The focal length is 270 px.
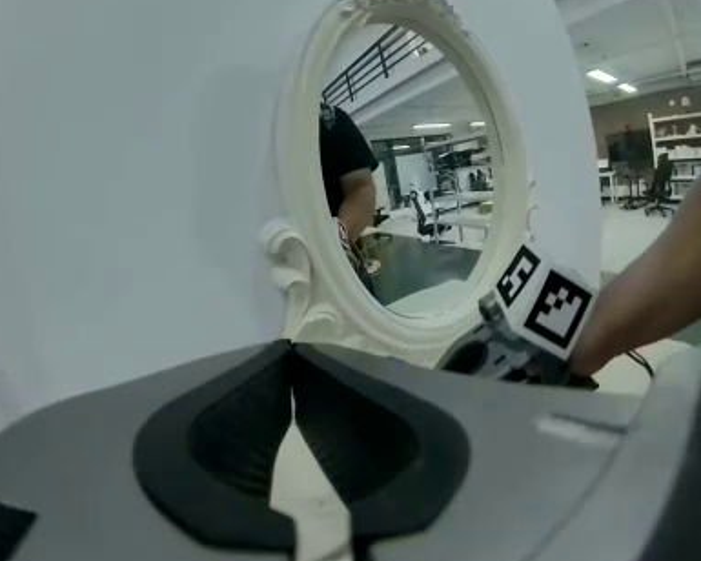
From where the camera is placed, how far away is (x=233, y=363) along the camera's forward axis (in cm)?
9.2

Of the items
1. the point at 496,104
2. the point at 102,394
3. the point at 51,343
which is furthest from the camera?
the point at 496,104

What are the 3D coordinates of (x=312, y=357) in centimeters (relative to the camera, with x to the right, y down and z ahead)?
(-1.3, 2.9, 10.4)

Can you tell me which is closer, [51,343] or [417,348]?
[51,343]

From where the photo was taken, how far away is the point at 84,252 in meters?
0.266

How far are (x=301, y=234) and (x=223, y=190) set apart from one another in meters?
0.126

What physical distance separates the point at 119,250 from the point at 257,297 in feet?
0.693

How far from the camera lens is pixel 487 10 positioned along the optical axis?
0.465 metres

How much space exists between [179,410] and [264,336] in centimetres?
37.5

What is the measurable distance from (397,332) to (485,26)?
706 mm

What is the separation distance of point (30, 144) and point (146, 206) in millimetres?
205

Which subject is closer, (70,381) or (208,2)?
(208,2)

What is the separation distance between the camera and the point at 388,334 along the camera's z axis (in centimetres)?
46.8

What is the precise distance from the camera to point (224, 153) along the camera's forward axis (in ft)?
1.042

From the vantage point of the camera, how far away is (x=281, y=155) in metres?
0.332

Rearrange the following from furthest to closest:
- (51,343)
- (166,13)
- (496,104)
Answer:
1. (496,104)
2. (51,343)
3. (166,13)

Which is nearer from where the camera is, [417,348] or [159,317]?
[159,317]

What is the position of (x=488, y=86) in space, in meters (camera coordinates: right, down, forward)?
(0.321, -0.388, 0.486)

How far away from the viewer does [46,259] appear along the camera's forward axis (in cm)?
24.0

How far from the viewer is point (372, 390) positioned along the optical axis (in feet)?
0.268

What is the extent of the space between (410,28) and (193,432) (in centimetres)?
63.9

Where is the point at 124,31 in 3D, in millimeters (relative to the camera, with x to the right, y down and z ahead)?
(-302, -333, 192)

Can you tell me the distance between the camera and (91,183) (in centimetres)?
24.5
